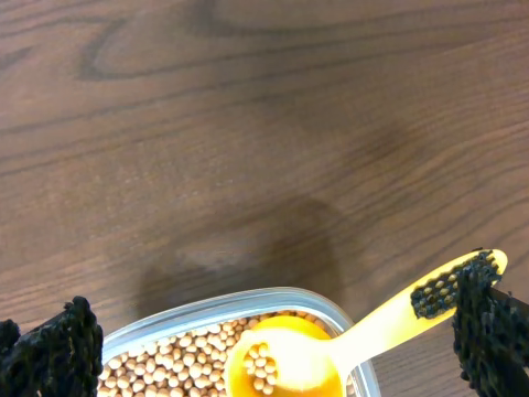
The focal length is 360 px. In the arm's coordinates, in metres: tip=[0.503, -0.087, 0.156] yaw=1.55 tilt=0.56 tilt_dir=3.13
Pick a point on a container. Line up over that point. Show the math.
Container: at (254, 302)
Spot straight below the gripper: (265, 287)
Offset right in the image ~ -0.006 m
Offset up in the image ~ -0.007 m
Image right, in the arm's axes = (cos(yaw), sin(yaw)) = (cos(1.55), sin(1.55)) = (0.021, 1.000)
Image up, in the arm's axes = (-sin(yaw), cos(yaw)) = (-1.000, 0.021)
Move = offset right * image right + offset up * image up = -0.006 * (0.021, 1.000) + (-0.007) * (-1.000, 0.021) = (0.007, -0.006) m
Goal = tip + move = (0.503, -0.087) + (0.007, -0.006) = (0.510, -0.093) m
Length of the move = sqrt(0.007**2 + (-0.006)**2) = 0.009 m
Lined up before the move (within 0.02 m)? 0.009 < 0.02, so yes
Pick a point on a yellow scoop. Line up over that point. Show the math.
Yellow scoop: at (315, 358)
Spot straight below the gripper: (265, 287)
Offset right in the image ~ 0.026 m
Offset up in the image ~ -0.034 m
Image right, in the arm's axes = (cos(yaw), sin(yaw)) = (cos(1.55), sin(1.55)) = (0.021, 1.000)
Image up, in the arm's axes = (-sin(yaw), cos(yaw)) = (-1.000, 0.021)
Move = offset right * image right + offset up * image up = 0.026 * (0.021, 1.000) + (-0.034) * (-1.000, 0.021) = (0.035, 0.025) m
Goal = tip + move = (0.503, -0.087) + (0.035, 0.025) = (0.538, -0.062) m
Length of the move = sqrt(0.035**2 + 0.025**2) = 0.043 m
Lined up before the move (within 0.02 m)? 0.043 >= 0.02, so no
